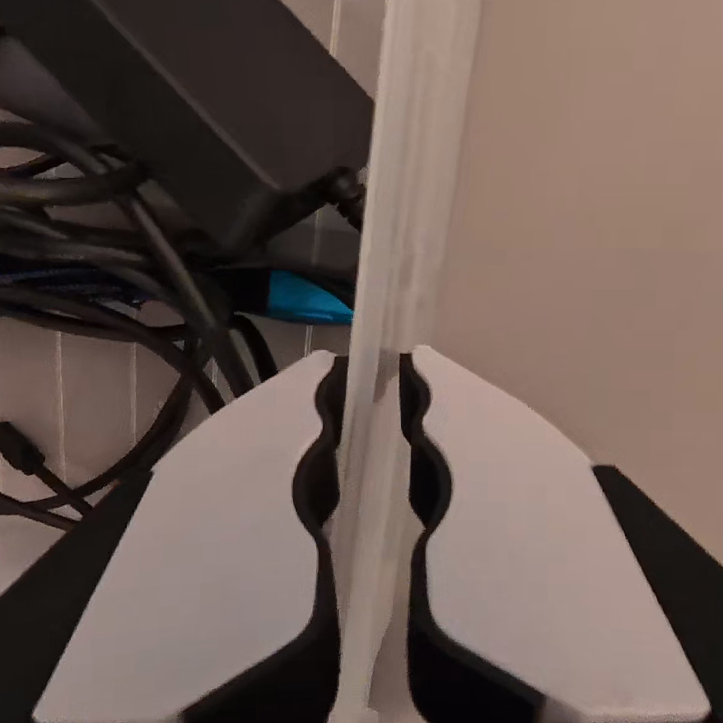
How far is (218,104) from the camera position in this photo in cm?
12.3

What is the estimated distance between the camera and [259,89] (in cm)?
13.1

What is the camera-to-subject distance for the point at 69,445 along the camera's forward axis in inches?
10.60

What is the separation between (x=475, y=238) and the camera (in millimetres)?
197

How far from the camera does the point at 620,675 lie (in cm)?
6.5

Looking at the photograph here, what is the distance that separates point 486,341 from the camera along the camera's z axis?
0.20m

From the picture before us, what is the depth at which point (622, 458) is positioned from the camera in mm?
195
